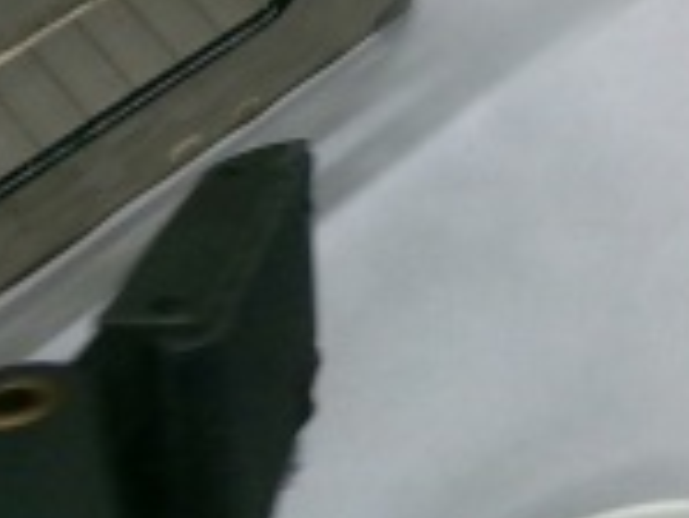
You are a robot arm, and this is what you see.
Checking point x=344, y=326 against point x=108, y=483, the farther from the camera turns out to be point x=344, y=326.
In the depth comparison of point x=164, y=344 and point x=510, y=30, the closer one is point x=164, y=344.
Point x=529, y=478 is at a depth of 7 inches.
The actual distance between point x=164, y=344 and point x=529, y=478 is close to 4 inches.
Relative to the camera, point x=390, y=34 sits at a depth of 8 inches.
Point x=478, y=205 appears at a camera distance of 7 inches.
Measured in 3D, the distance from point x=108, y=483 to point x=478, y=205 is 5 inches.
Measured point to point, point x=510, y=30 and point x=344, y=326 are 3 inches apart.
